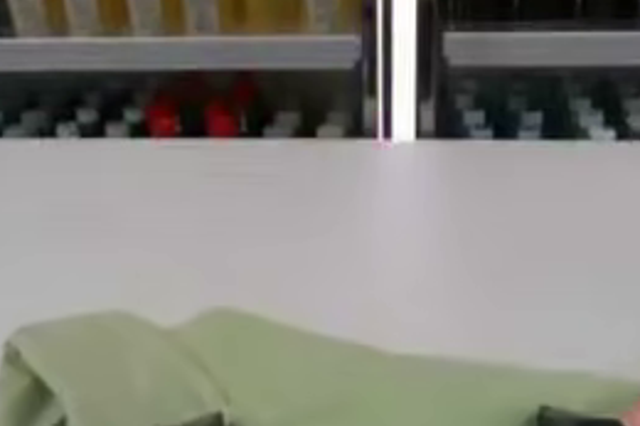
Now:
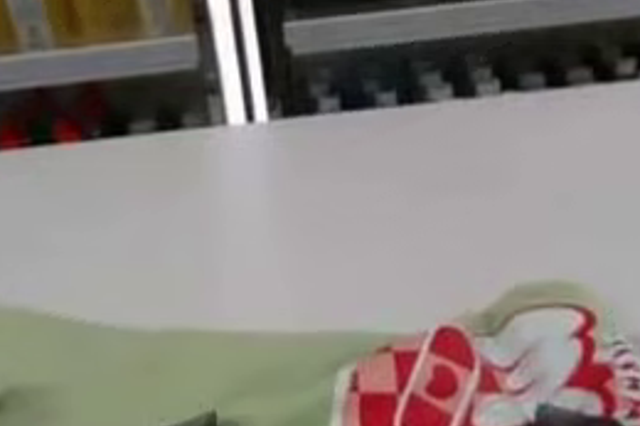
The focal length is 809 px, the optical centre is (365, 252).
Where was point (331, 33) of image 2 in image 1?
[489, 47]
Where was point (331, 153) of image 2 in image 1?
[530, 184]
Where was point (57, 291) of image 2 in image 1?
[271, 293]
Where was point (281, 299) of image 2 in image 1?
[501, 335]
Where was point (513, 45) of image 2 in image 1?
out of view
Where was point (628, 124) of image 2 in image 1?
out of view
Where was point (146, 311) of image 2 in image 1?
[363, 327]
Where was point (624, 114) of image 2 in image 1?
out of view
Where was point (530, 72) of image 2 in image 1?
out of view
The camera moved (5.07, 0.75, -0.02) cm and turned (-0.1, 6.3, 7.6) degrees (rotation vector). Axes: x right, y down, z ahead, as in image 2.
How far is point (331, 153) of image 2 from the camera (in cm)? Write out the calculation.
In image 1: (530, 184)
Lens distortion: small
Without the rotation = (530, 184) rotated by (0.1, -6.3, -7.6) degrees = (429, 169)
Disparity in x = 429 - 331 = 98 px
Pixels from centre = 429 - 365 = 64 px
Depth = (focal length * move right - pixels from centre * move ahead) / disparity = (809 * 5.07 - 64 * (-0.02)) / 98 = (4101.63 - (-1.28)) / 98 = 4102.91 / 98 = 41.9 cm
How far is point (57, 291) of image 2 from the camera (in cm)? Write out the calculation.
In image 1: (271, 293)
Lens distortion: small
Without the rotation = (271, 293) rotated by (0.1, -6.3, -7.6) degrees = (186, 311)
Disparity in x = 186 - 57 = 129 px
Pixels from centre = 186 - 365 = -179 px
Depth = (focal length * move right - pixels from centre * move ahead) / disparity = (809 * 5.07 - (-179) * (-0.02)) / 129 = (4101.63 - 3.58) / 129 = 4098.05 / 129 = 31.8 cm
